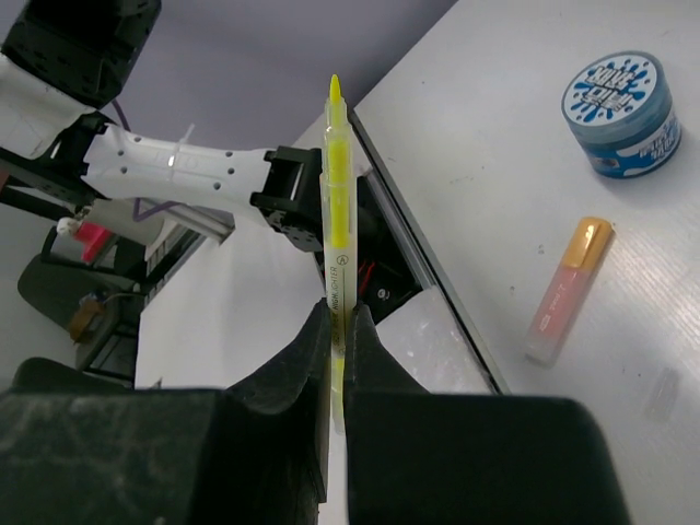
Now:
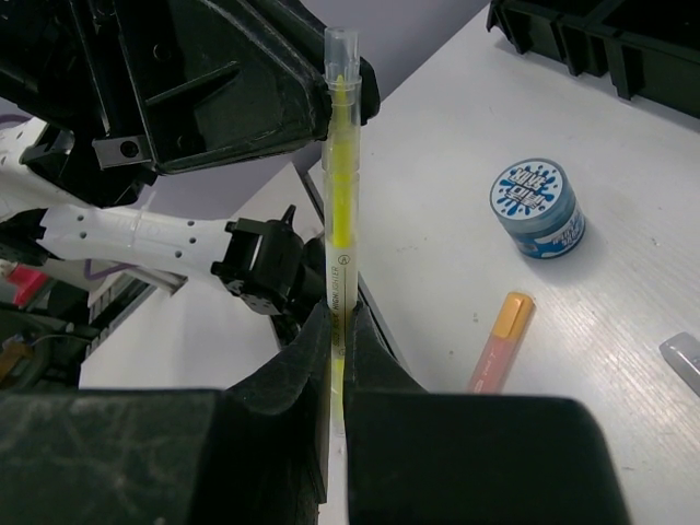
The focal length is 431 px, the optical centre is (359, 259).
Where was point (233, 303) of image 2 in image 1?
[277, 246]
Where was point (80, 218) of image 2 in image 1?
[120, 153]
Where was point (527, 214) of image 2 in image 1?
[609, 119]
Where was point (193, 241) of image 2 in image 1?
[231, 171]
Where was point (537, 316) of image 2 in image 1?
[617, 243]
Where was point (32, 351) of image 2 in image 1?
[104, 308]
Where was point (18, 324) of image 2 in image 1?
[90, 283]
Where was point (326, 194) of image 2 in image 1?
moved
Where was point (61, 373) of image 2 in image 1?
[131, 329]
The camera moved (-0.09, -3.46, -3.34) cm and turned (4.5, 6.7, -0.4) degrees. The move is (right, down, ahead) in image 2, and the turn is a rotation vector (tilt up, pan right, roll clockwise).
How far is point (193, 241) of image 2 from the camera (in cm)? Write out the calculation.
In image 1: (231, 171)
Lens distortion: small
Without the rotation = (231, 171) rotated by (-4.5, -6.7, 0.4) degrees = (177, 202)
Disparity in y = 202 - 241 = -39 px
Pixels from centre = 202 - 259 = -57 px
Depth = (focal length * move down - pixels from centre * move ahead) / disparity = (431 * (-3.46) - (-57) * (-3.34)) / (-39) = (-1491.26 - 190.38) / (-39) = -1681.64 / (-39) = 43.1 cm
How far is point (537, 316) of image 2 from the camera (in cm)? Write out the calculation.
In image 1: (617, 243)
Lens distortion: small
Without the rotation = (617, 243) rotated by (-4.5, -6.7, 0.4) degrees = (553, 278)
Disparity in y = 278 - 316 = -38 px
Pixels from centre = 278 - 259 = 19 px
Depth = (focal length * move down - pixels from centre * move ahead) / disparity = (431 * (-3.46) - 19 * (-3.34)) / (-38) = (-1491.26 - (-63.46)) / (-38) = -1427.8 / (-38) = 37.6 cm
